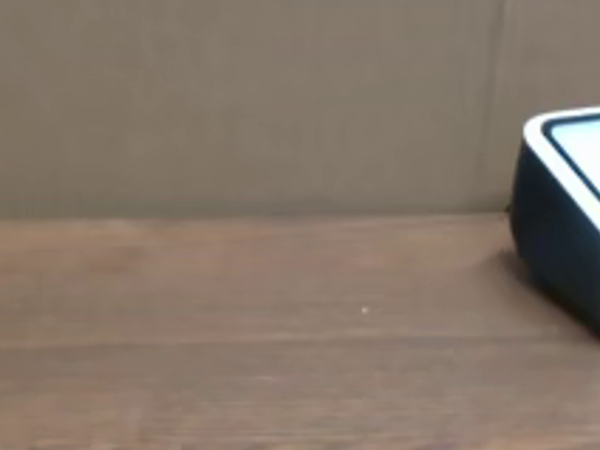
From the lens, pixel (x=267, y=400) is about 43.1 cm away.
The camera is separated from pixel (x=329, y=103) by 61.7 cm.
The difference in camera distance, pixel (x=312, y=49) minus pixel (x=125, y=343), is 12.6 cm.
From where the picture was taken, pixel (x=162, y=193) is about 63.5 cm away.
Along the camera's viewing axis, pixel (x=174, y=236) is 60.5 cm out.
From where the picture was taken, pixel (x=394, y=258) is about 57.6 cm away.
The direct distance between pixel (x=267, y=400) and pixel (x=394, y=258) works out to 17.4 cm.
